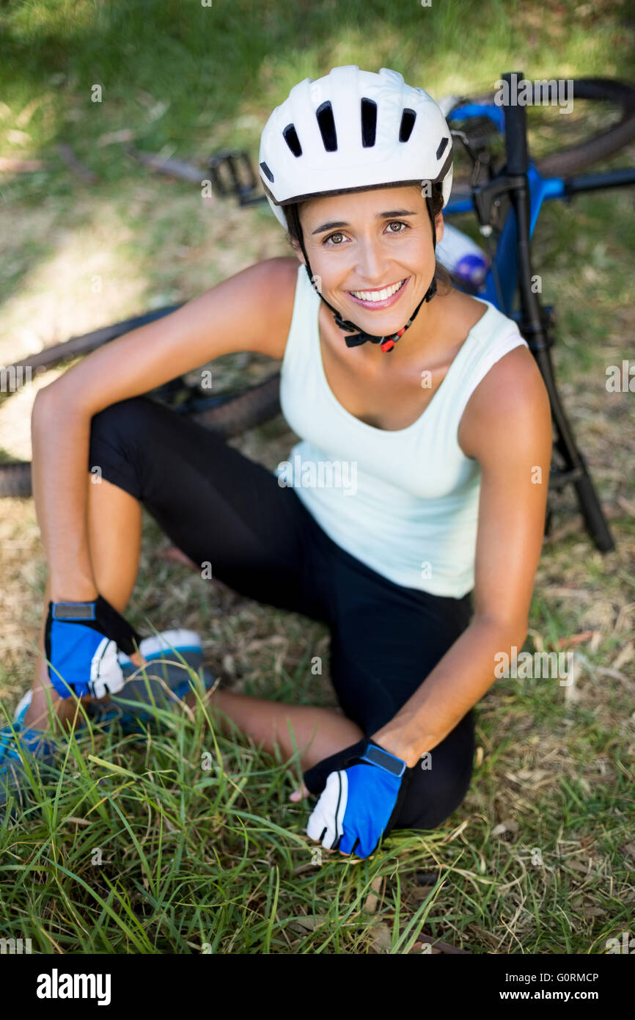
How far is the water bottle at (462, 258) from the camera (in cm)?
310.5
